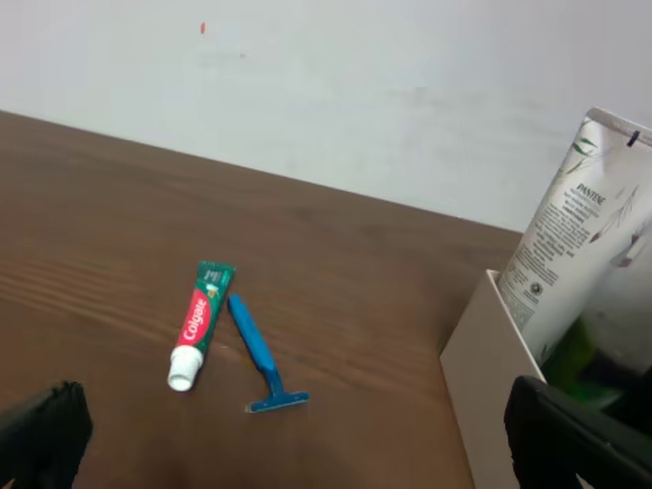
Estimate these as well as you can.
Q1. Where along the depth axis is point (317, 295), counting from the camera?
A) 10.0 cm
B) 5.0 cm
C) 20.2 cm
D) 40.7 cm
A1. D

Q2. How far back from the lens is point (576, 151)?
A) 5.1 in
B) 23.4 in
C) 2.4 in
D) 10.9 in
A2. D

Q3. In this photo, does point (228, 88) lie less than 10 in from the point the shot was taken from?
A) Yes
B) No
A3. B

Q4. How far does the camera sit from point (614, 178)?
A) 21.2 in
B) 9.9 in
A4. B

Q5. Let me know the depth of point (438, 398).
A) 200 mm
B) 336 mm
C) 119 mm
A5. B

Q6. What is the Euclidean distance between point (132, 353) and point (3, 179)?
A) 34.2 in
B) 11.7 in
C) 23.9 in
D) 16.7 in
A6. B

